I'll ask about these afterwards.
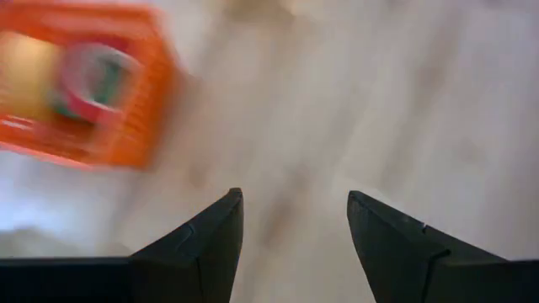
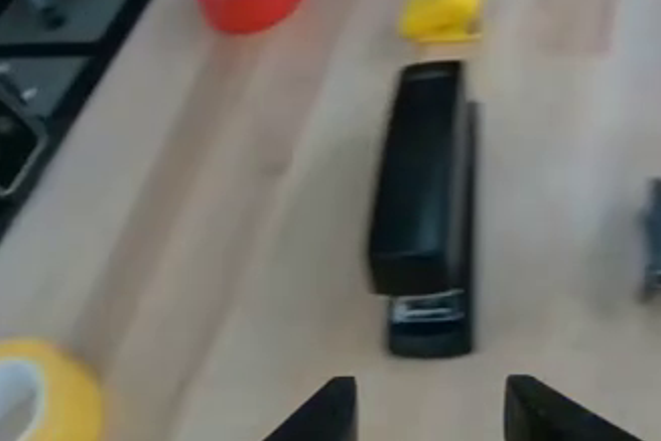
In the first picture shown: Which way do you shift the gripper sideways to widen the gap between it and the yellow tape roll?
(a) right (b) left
a
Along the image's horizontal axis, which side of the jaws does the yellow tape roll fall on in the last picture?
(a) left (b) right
a
